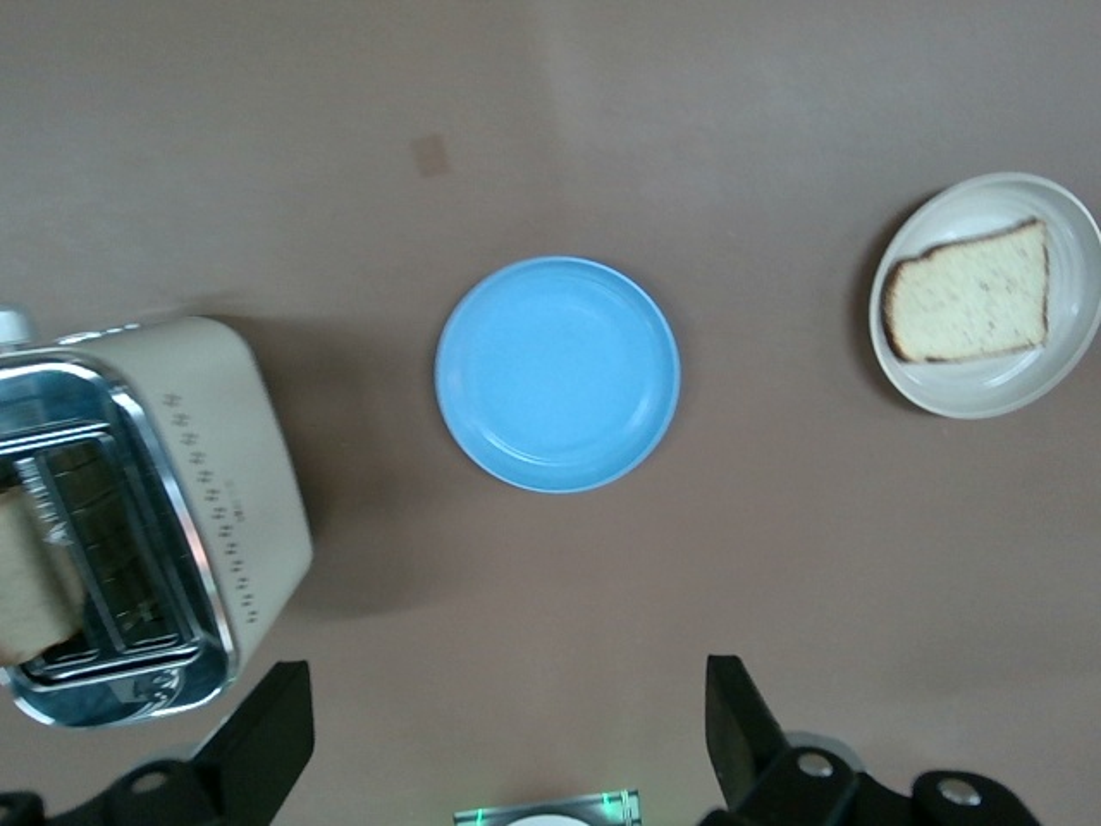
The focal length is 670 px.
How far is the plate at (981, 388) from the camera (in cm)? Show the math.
Real size ≈ 19.8 cm
Edges: (985, 176), (985, 417)
Size in pixels = 417 - 176 = 241 px
Depth = focal length × real size / size in pixels = 670 × 19.8 / 241 = 55.0 cm
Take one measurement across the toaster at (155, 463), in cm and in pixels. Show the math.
Real size ≈ 26.2 cm
Edges: (155, 326), (155, 716)
Size in pixels = 716 - 326 = 390 px
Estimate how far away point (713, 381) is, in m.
0.58
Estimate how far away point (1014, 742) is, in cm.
69.7
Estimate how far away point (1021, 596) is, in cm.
64.9
